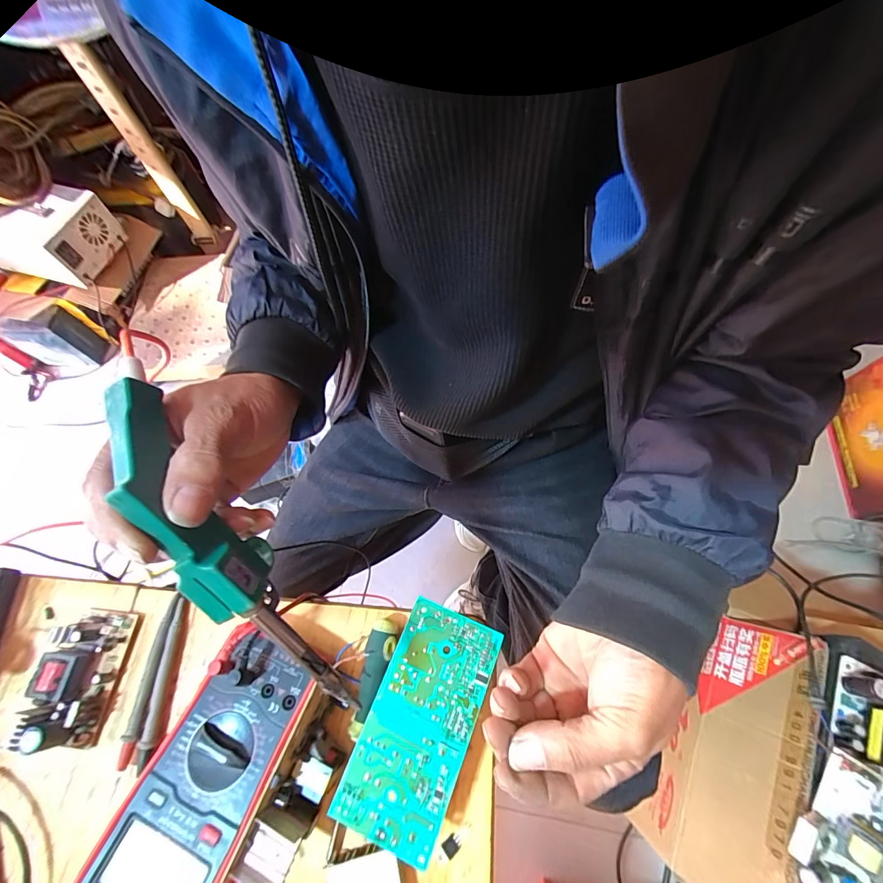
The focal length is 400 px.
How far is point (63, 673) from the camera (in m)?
0.31
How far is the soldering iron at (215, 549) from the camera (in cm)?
21.0
